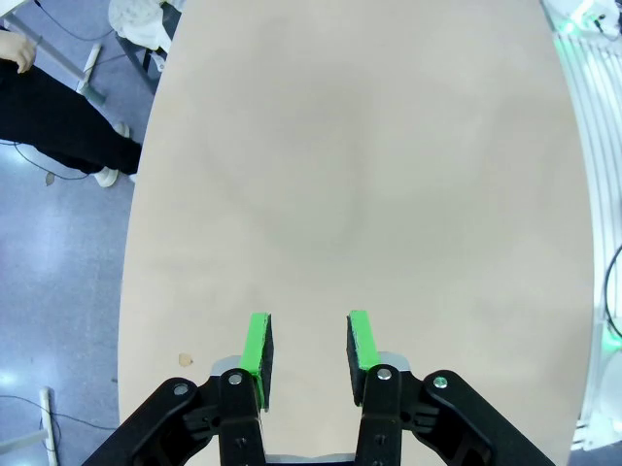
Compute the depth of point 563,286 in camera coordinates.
Approximately 34.2 cm.

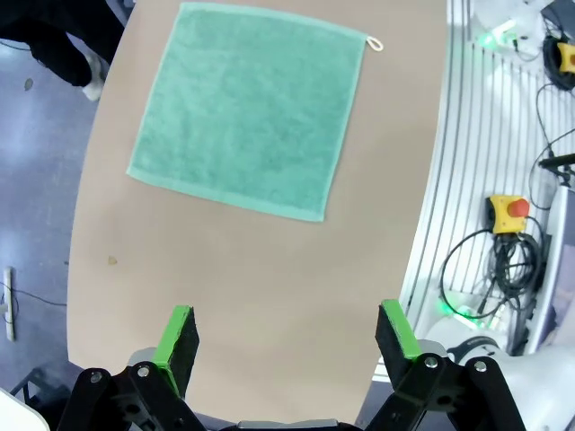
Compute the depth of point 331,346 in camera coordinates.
Approximately 52.1 cm.

